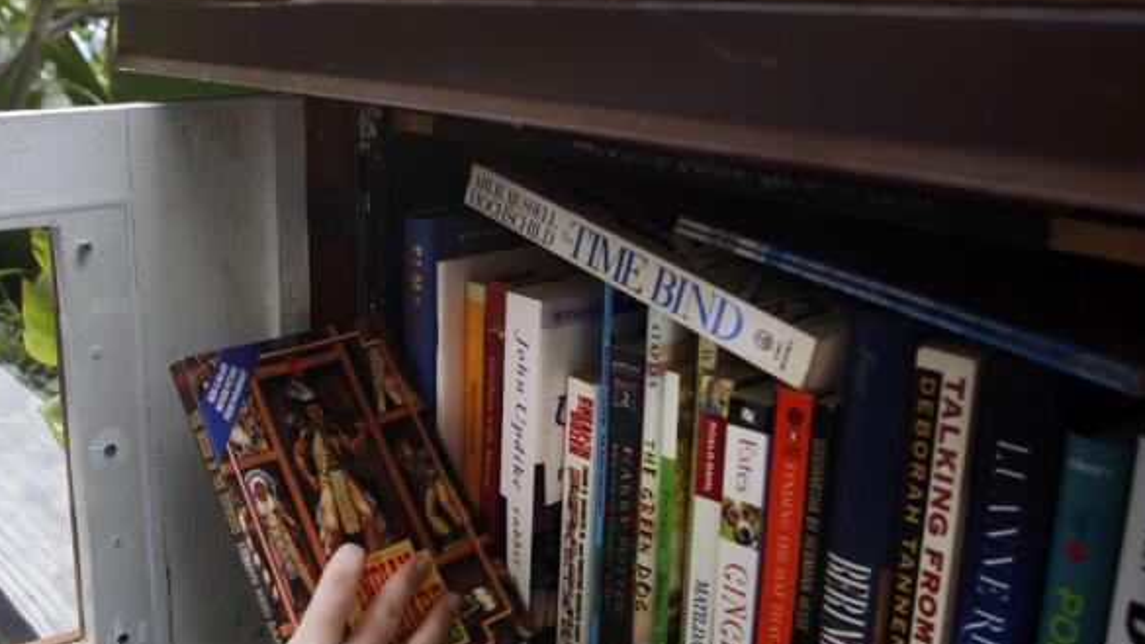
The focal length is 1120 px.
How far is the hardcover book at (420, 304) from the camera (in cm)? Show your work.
Edges: (496, 225), (413, 384)
True span: about 14.6 cm
Span in pixels = sqrt((496 - 413)^2 + (384 - 225)^2) = 179 px
Depth = focal length * true span / span in pixels = 1120 * 14.6 / 179 = 91.4 cm
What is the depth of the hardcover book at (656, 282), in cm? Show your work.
Edges: (475, 164), (842, 369)
True span: about 24.8 cm
Span in pixels = sqrt((842 - 475)^2 + (369 - 164)^2) = 420 px
Depth = focal length * true span / span in pixels = 1120 * 24.8 / 420 = 66.1 cm
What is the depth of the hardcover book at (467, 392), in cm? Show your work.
Edges: (533, 248), (458, 471)
True span: about 18.6 cm
Span in pixels = sqrt((533 - 458)^2 + (471 - 248)^2) = 235 px
Depth = focal length * true span / span in pixels = 1120 * 18.6 / 235 = 88.6 cm
